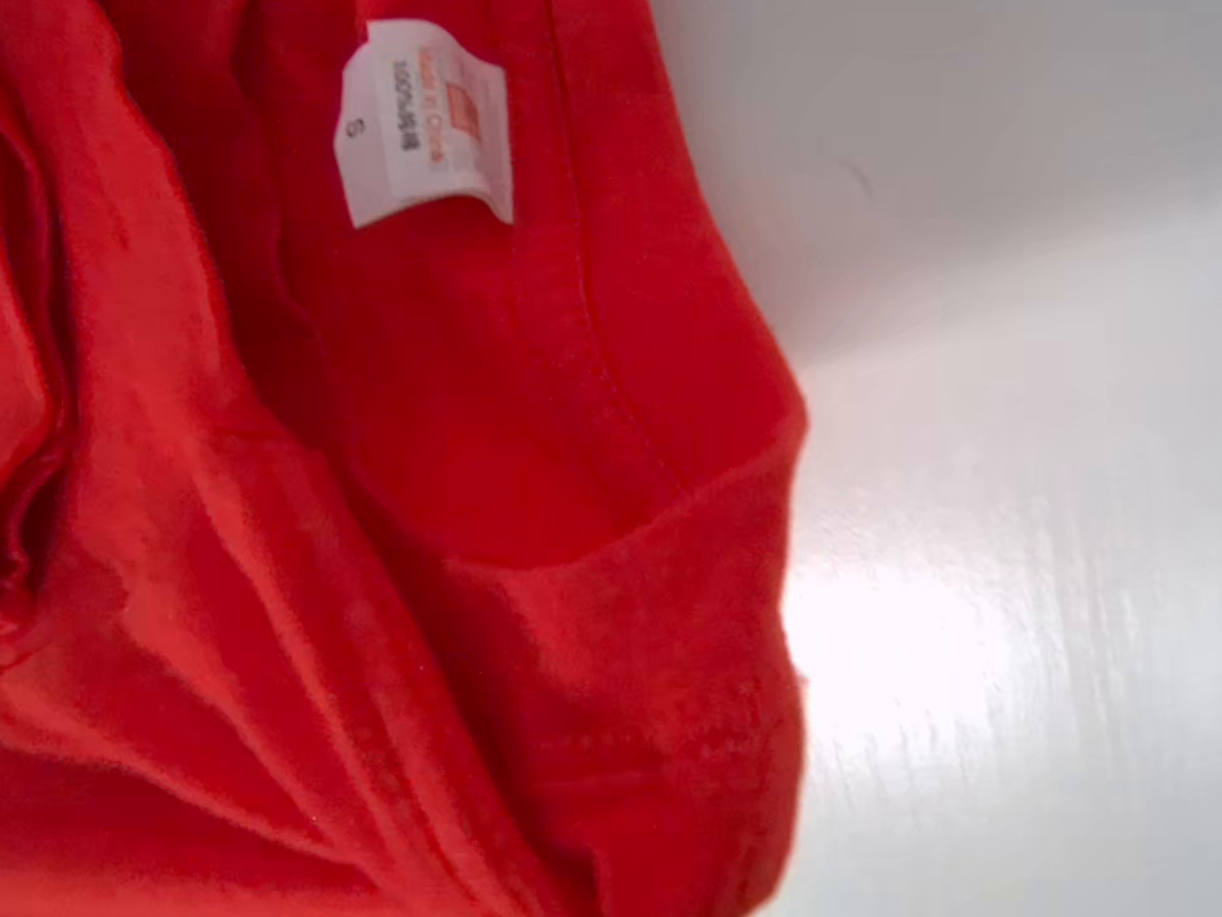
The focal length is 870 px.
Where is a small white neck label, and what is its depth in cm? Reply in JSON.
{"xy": [426, 96], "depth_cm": 11.7}
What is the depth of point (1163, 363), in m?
0.120
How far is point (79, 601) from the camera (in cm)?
16.8
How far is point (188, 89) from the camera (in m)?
0.140
